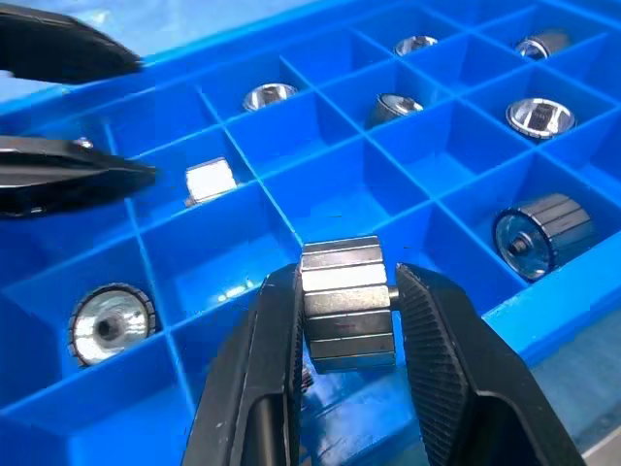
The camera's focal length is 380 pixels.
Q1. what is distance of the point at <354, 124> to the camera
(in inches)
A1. 7.5 inches

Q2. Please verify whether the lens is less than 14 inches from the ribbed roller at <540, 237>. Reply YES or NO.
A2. YES

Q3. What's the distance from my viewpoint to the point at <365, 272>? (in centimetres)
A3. 9.8 centimetres

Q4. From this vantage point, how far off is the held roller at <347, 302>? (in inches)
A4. 3.7 inches

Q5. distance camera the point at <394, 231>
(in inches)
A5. 6.1 inches

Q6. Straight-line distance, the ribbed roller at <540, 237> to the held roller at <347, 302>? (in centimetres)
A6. 9.6 centimetres

